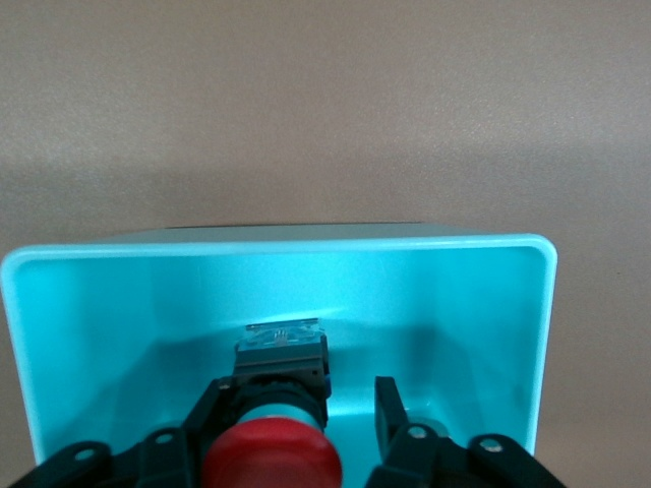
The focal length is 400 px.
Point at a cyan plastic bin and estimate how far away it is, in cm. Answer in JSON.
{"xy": [82, 305], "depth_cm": 12.7}
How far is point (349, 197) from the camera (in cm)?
17.1
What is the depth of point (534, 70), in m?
0.166
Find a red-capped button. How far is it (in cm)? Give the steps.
Location: (272, 462)
Edge pixels: (208, 451), (336, 451)
Size in pixels = 336 - 208 = 128 px
Physical size ≈ 3.5 cm
Distance = focal length * physical size / size in pixels = 400 * 3.5 / 128 = 10.9 cm
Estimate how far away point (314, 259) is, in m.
0.179
